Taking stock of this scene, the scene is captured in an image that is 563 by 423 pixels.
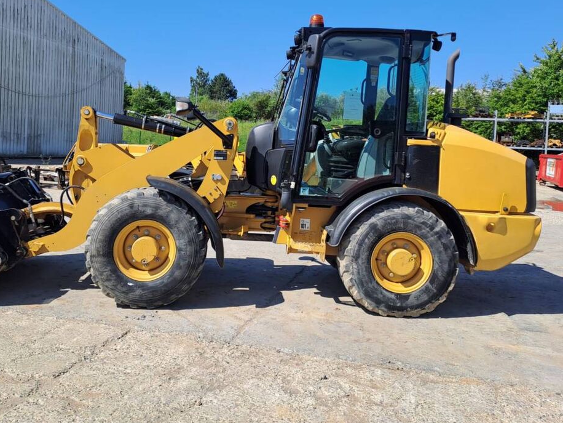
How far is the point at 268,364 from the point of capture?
11.6ft

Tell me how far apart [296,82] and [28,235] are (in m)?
3.00

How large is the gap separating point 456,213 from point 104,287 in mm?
3131

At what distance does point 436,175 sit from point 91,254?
3136mm

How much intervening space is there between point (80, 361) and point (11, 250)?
169 cm

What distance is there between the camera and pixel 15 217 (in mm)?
4534

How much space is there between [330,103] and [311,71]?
0.34 meters

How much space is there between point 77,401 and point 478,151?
3.78 m

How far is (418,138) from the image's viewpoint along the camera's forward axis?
469cm

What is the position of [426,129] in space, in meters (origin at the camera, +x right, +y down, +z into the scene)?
(1.36, -0.77, 4.79)

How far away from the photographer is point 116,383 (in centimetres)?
311

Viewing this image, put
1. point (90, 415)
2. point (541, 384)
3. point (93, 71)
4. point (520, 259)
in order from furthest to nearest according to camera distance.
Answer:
point (93, 71) → point (520, 259) → point (541, 384) → point (90, 415)

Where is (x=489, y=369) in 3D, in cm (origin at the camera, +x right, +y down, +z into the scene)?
(146, 110, 373)

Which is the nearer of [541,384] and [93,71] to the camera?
[541,384]

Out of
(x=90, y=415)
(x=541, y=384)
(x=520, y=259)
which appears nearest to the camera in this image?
(x=90, y=415)

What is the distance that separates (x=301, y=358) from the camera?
365cm

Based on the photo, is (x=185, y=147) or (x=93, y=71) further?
(x=93, y=71)

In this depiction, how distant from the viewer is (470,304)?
525 centimetres

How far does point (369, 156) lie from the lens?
4.75 m

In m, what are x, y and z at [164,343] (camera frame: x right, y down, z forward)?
(-0.87, 0.97, 3.74)

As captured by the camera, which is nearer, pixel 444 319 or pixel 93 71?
pixel 444 319

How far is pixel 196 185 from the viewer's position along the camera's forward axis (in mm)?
5165

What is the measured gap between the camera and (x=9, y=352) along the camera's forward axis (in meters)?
3.42
